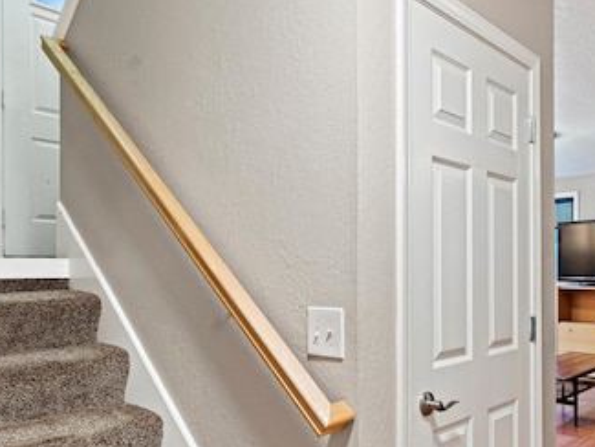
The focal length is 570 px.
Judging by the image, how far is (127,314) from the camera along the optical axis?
2.22 metres

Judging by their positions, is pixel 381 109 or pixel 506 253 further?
pixel 506 253

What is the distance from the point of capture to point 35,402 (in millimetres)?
1937

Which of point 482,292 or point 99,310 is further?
point 99,310

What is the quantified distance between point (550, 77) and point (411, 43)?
3.25 feet

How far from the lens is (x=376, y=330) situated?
4.81ft

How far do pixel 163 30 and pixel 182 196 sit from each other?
61 centimetres

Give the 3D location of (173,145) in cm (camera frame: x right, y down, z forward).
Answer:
(-41, -26, 203)

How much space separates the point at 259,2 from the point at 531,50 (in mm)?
1109

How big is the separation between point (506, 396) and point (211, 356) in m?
1.03

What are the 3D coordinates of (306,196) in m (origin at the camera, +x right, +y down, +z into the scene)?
(0.03, -0.07, 1.57)

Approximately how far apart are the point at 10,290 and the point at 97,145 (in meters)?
0.72

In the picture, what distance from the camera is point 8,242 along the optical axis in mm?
3460

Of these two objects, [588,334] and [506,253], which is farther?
[588,334]

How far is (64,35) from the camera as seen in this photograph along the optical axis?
2661 millimetres

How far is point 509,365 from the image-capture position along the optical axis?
1940mm

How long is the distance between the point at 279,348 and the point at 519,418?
3.50 ft

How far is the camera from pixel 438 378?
1.63 m

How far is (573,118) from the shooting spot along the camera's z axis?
4519 millimetres

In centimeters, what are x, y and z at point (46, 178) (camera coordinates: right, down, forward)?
(-149, -26, 364)

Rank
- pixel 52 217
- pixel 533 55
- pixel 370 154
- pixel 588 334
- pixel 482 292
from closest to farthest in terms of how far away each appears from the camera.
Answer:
pixel 370 154 < pixel 482 292 < pixel 533 55 < pixel 52 217 < pixel 588 334

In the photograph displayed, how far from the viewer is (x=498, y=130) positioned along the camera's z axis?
76.8 inches

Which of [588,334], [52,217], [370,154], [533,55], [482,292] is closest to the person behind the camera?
[370,154]
